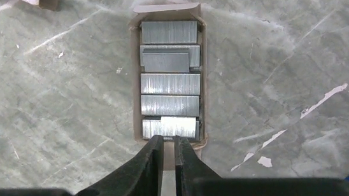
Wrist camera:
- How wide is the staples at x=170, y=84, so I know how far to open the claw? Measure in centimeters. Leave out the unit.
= 1.2
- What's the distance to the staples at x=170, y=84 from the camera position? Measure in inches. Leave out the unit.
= 6.2
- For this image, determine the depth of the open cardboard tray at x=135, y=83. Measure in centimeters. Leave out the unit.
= 16.8
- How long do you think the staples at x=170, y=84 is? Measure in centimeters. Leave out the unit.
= 3.4
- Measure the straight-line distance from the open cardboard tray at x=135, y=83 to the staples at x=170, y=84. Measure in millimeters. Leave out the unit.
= 24
